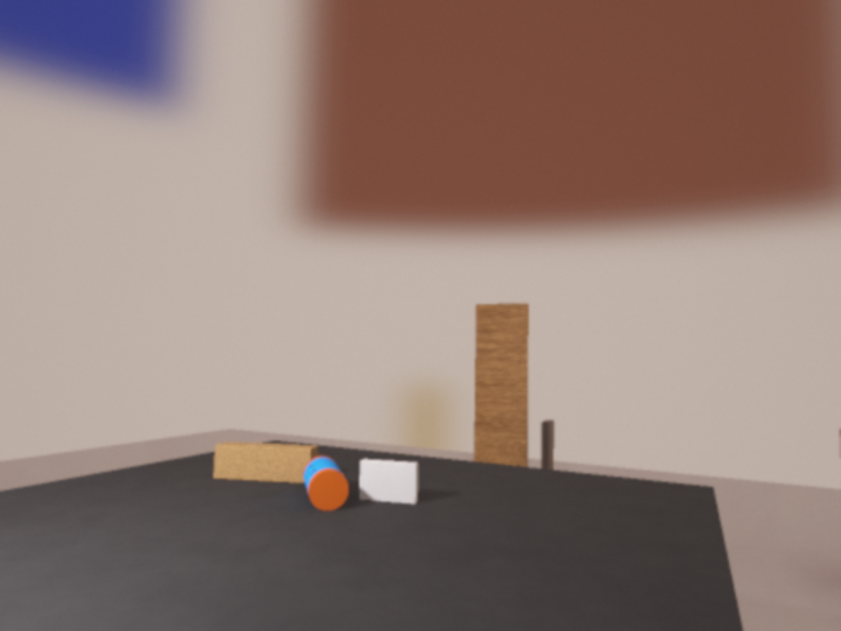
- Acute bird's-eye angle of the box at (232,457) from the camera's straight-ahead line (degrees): 82°
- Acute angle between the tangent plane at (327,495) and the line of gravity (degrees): 0°
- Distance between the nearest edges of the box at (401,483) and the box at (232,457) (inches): 5 inches
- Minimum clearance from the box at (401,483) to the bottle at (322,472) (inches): 1 inch
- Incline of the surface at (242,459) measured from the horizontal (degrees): 90°
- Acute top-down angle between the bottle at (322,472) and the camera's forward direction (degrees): 16°
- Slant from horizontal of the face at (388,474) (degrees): 90°
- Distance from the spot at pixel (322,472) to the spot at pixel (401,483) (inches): 5 inches
